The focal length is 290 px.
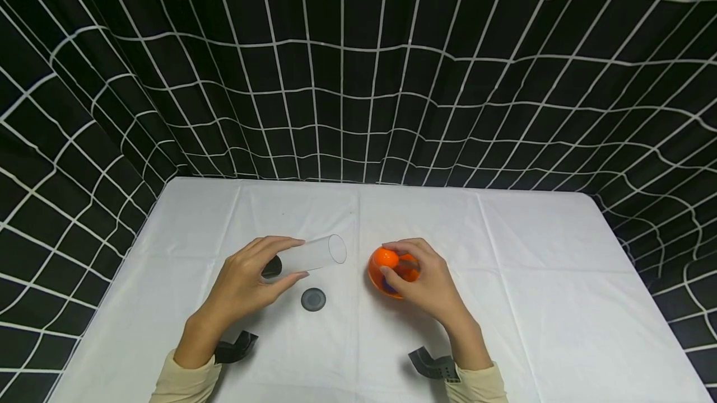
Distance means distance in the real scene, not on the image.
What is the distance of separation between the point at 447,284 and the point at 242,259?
11.13 inches

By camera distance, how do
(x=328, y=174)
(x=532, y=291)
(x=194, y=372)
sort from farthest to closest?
(x=328, y=174) → (x=532, y=291) → (x=194, y=372)

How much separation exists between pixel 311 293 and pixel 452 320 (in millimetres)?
251

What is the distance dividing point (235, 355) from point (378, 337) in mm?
229

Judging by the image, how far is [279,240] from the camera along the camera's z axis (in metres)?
0.399

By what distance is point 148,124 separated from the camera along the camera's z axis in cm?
61.5

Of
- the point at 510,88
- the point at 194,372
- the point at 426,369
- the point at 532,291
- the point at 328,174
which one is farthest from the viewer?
the point at 328,174

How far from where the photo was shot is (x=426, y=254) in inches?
16.60

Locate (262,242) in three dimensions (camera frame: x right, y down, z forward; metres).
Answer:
(-0.111, 0.060, 0.402)

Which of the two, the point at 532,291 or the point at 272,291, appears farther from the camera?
the point at 532,291

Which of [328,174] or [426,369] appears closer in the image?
[426,369]

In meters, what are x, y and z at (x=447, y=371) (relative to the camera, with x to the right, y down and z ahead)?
(0.140, 0.249, 0.389)

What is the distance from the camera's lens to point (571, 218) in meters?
0.635

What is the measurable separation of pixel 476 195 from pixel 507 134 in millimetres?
178

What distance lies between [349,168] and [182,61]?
378mm

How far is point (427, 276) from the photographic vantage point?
41.0 centimetres

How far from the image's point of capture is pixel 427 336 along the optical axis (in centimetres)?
49.2

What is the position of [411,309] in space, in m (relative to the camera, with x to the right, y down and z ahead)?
(0.122, 0.209, 0.516)

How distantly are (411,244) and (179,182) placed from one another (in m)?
0.563

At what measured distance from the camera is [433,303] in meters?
0.396

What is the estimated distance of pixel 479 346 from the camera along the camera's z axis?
1.237ft

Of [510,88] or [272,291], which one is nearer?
[272,291]

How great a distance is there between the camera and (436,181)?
67.2 centimetres
